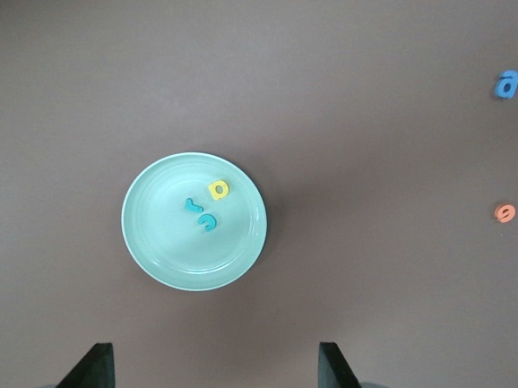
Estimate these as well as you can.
Compute the distance from the fingertips to the green plate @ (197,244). Give it in cm. Round it.
34
